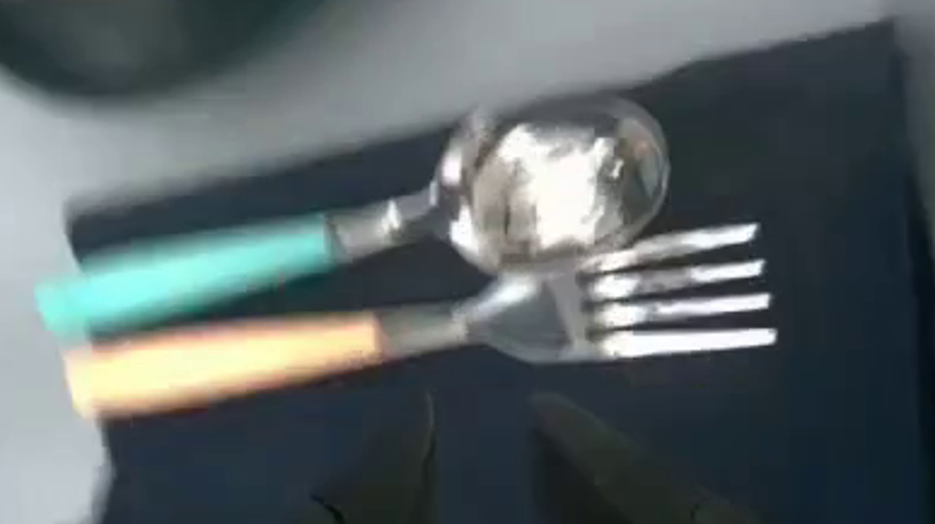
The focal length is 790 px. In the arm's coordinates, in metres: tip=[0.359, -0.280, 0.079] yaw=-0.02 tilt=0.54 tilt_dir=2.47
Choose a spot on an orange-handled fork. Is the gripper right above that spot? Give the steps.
Orange-handled fork: pixel (564, 317)
Spot straight below the gripper: (583, 362)
Offset right in the image ≈ -0.004 m
Offset up in the image ≈ 0.010 m
Image right, in the arm's axes = (cos(yaw), sin(yaw)) = (cos(-0.02), sin(-0.02)) = (1.000, -0.020)
Image up, in the arm's axes = (-sin(yaw), cos(yaw)) = (0.020, 1.000)
Move = offset right * image right + offset up * image up = -0.004 * (1.000, -0.020) + 0.010 * (0.020, 1.000) = (-0.004, 0.010) m
New position = tip + move = (0.359, -0.280) + (-0.004, 0.010) = (0.355, -0.270) m
Distance to move = sqrt((-0.004)^2 + 0.010^2) = 0.011 m
Lined up (within 0.02 m)? 0.011 < 0.02, so yes
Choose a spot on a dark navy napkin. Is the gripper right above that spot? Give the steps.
Dark navy napkin: pixel (791, 423)
Spot straight below the gripper: (583, 362)
Offset right in the image ≈ 0.040 m
Offset up in the image ≈ -0.008 m
Image right, in the arm's axes = (cos(yaw), sin(yaw)) = (cos(-0.02), sin(-0.02)) = (1.000, -0.020)
Image up, in the arm's axes = (-sin(yaw), cos(yaw)) = (0.020, 1.000)
Move = offset right * image right + offset up * image up = 0.040 * (1.000, -0.020) + (-0.008) * (0.020, 1.000) = (0.040, -0.009) m
New position = tip + move = (0.359, -0.280) + (0.040, -0.009) = (0.399, -0.289) m
Distance to move = sqrt(0.040^2 + (-0.009)^2) = 0.041 m
Lined up (within 0.02 m)? 0.041 >= 0.02, so no
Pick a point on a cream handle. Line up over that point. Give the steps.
Cream handle: pixel (194, 365)
Spot straight below the gripper: (583, 362)
Offset right in the image ≈ -0.106 m
Offset up in the image ≈ -0.007 m
Image right, in the arm's axes = (cos(yaw), sin(yaw)) = (cos(-0.02), sin(-0.02)) = (1.000, -0.020)
Image up, in the arm's axes = (-sin(yaw), cos(yaw)) = (0.020, 1.000)
Move = offset right * image right + offset up * image up = -0.106 * (1.000, -0.020) + (-0.007) * (0.020, 1.000) = (-0.106, -0.005) m
New position = tip + move = (0.359, -0.280) + (-0.106, -0.005) = (0.253, -0.285) m
Distance to move = sqrt((-0.106)^2 + (-0.005)^2) = 0.106 m
Lined up to begin with (within 0.02 m)? 0.106 >= 0.02, so no
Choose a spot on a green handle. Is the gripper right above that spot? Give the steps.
Green handle: pixel (151, 283)
Spot straight below the gripper: (583, 362)
Offset right in the image ≈ -0.121 m
Offset up in the image ≈ 0.015 m
Image right, in the arm's axes = (cos(yaw), sin(yaw)) = (cos(-0.02), sin(-0.02)) = (1.000, -0.020)
Image up, in the arm's axes = (-sin(yaw), cos(yaw)) = (0.020, 1.000)
Move = offset right * image right + offset up * image up = -0.121 * (1.000, -0.020) + 0.015 * (0.020, 1.000) = (-0.121, 0.017) m
New position = tip + move = (0.359, -0.280) + (-0.121, 0.017) = (0.238, -0.263) m
Distance to move = sqrt((-0.121)^2 + 0.017^2) = 0.122 m
Lined up (within 0.02 m)? 0.122 >= 0.02, so no
